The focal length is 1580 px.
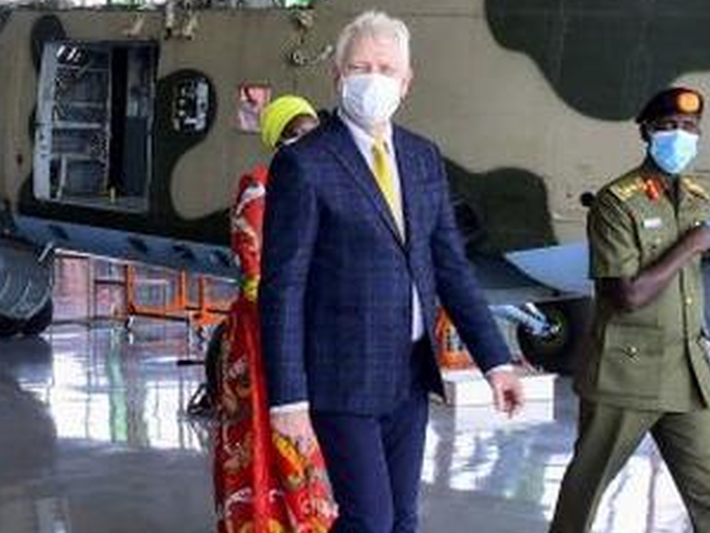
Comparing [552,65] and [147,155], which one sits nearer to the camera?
[552,65]

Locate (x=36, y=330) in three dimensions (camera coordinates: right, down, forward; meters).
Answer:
(-2.86, 0.57, 14.04)

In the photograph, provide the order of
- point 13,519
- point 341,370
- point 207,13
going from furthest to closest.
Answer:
point 207,13 → point 13,519 → point 341,370

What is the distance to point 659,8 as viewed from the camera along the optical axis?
7414 mm

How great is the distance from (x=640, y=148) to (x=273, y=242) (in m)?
3.59

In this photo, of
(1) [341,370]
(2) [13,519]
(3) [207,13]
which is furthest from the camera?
(3) [207,13]

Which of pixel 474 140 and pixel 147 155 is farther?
pixel 147 155

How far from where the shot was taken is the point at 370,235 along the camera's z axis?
426 cm

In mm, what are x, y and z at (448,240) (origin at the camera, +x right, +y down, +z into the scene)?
(263, -72, 4503)

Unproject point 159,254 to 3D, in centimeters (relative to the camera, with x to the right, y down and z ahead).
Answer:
(-120, -7, 967)

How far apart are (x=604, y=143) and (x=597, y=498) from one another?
2.63m

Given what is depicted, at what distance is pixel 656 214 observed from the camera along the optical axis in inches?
202

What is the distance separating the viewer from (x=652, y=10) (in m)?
7.42

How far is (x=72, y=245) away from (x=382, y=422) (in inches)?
250

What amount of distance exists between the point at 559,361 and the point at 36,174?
3.64 meters

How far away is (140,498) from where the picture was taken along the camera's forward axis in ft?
24.4

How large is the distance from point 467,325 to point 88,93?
636cm

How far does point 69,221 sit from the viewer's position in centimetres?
1005

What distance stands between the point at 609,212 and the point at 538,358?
18.1 ft

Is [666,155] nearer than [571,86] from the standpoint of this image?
Yes

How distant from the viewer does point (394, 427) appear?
4338 millimetres

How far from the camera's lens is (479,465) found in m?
8.26

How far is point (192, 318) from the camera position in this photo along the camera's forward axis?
13.5m
